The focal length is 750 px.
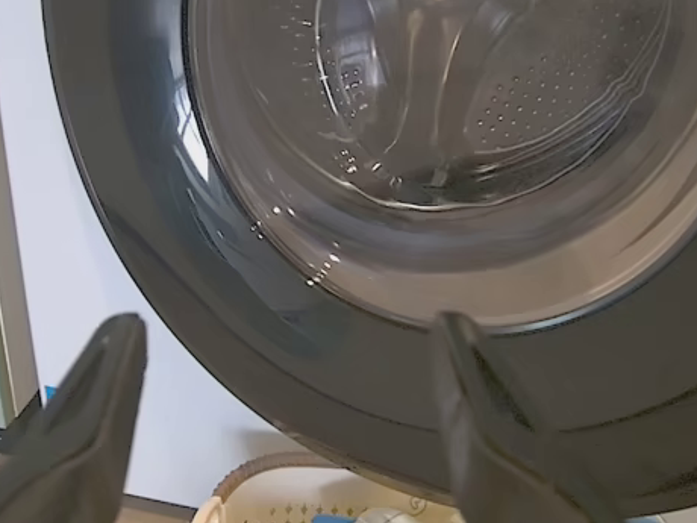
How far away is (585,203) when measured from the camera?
47.8 centimetres

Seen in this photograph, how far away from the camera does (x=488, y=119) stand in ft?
1.552

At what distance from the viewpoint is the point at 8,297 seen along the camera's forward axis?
610mm

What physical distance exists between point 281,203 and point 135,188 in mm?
100

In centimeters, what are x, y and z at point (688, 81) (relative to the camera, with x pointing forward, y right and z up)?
(41.9, 18.8, 10.0)

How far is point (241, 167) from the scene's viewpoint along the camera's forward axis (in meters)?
0.503

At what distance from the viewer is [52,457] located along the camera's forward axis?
0.076m

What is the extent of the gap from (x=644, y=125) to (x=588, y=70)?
0.149ft

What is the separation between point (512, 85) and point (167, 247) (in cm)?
24.8

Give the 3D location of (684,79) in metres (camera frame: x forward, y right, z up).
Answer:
(0.422, 0.186, 0.101)

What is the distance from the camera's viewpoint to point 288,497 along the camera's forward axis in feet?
1.951

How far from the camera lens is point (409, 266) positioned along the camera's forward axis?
51.2 cm

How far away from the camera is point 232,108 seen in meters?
0.487

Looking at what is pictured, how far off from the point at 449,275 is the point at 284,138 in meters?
0.145

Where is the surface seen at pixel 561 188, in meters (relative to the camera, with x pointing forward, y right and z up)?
(0.480, 0.134, 0.046)

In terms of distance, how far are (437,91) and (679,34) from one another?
0.457 ft

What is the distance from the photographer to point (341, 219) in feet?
1.703

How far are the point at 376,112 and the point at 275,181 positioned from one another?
85 mm
